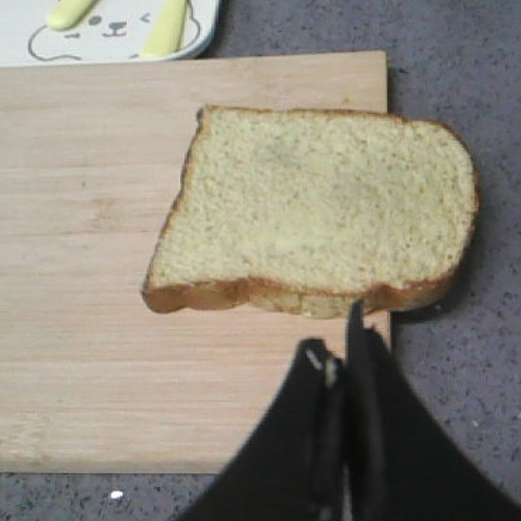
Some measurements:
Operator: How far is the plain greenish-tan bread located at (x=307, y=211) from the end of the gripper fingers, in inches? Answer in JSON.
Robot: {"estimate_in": 7.9}
